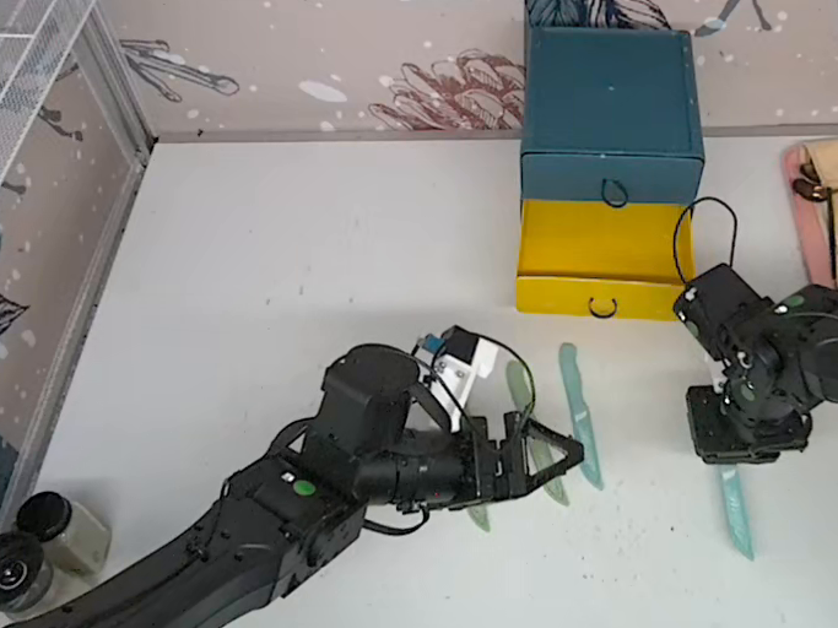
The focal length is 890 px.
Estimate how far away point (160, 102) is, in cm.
123.0
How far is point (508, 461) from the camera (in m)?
0.688
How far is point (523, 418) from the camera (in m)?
0.710
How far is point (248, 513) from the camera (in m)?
0.594
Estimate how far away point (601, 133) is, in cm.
92.2
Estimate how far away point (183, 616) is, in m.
0.503
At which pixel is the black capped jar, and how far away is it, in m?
(49, 516), 0.791 m
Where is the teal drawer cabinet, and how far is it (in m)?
(616, 114), 0.945 m
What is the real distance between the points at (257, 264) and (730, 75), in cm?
67.6
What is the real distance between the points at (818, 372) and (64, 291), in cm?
92.7
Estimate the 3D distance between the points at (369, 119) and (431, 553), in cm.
61.9
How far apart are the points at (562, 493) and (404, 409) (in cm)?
30.8
